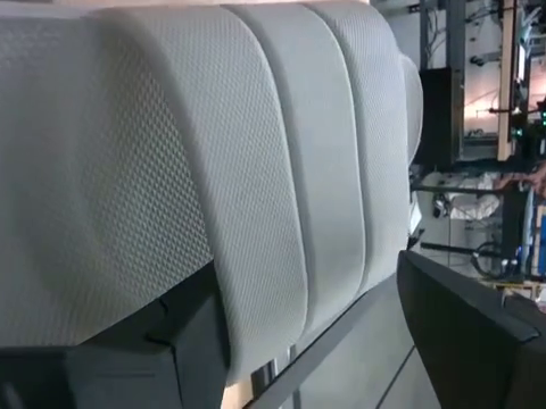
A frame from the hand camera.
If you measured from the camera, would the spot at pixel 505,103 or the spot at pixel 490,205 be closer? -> the spot at pixel 505,103
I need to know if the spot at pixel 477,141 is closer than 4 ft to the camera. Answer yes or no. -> no
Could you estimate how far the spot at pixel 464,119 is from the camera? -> 8.2 ft
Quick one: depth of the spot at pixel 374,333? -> 9.2 ft
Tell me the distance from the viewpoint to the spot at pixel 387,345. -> 9.9 ft
